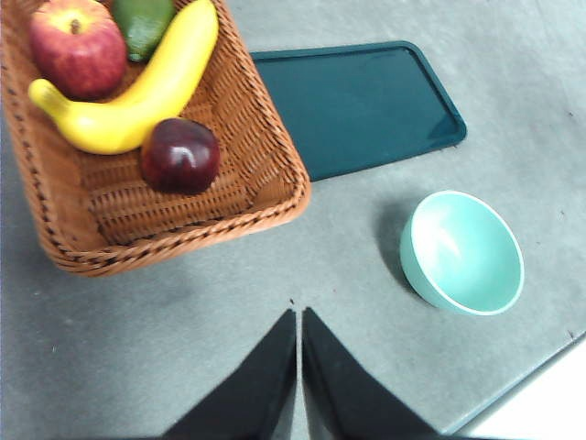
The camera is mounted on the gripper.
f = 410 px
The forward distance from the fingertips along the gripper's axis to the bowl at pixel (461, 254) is 30.6 centimetres.
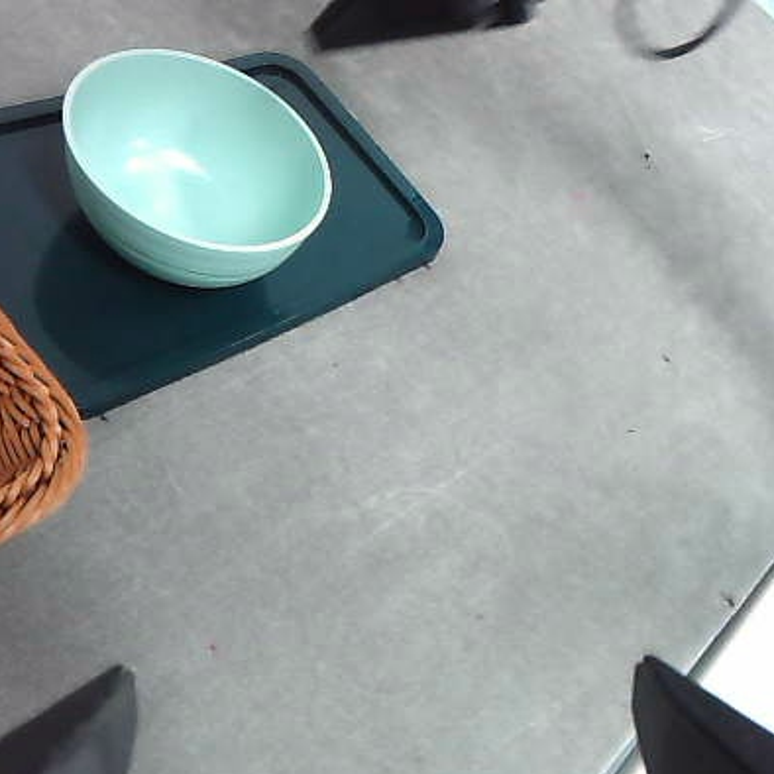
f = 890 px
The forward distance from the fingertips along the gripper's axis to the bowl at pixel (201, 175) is 38.0 centimetres.
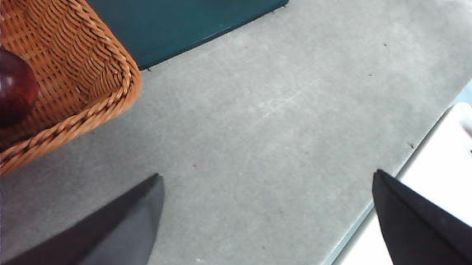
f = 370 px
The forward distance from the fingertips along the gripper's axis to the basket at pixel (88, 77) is 20.3 centimetres.
